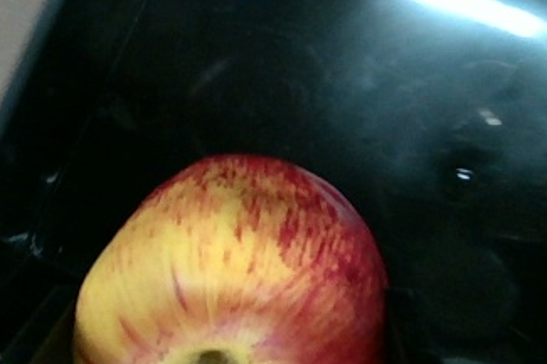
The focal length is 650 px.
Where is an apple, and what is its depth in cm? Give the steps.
Pixel: (231, 329)
Endpoints: (76, 321), (384, 321)
Span in the image = 384 - 76 = 308 px
Physical span ~ 6.3 cm
Depth = focal length * physical span / span in the image = 650 * 6.3 / 308 = 13.3 cm
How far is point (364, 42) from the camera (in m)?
0.259
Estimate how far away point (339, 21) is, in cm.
25.7
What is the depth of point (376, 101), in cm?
26.3
